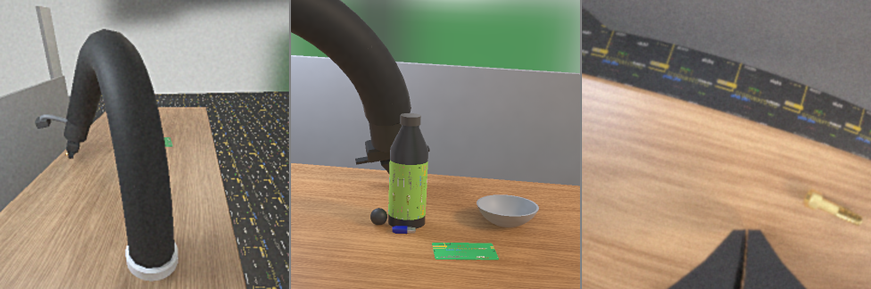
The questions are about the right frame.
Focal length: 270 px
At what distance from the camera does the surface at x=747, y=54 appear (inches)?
Around 31.3 in.
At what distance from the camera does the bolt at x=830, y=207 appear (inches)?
Around 4.7 in.
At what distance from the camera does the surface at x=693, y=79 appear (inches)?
Around 36.3 in.
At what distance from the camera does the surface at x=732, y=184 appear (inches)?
Around 5.0 in.
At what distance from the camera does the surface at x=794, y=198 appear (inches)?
Around 5.0 in.
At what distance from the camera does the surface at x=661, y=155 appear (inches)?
Around 4.9 in.
